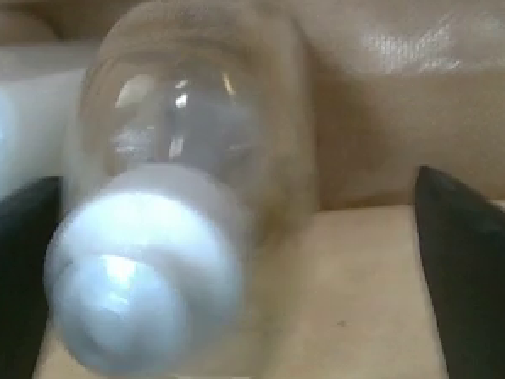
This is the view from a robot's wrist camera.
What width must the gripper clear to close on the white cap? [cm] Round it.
Maybe 3 cm.
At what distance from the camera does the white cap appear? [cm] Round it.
It's about 9 cm away.
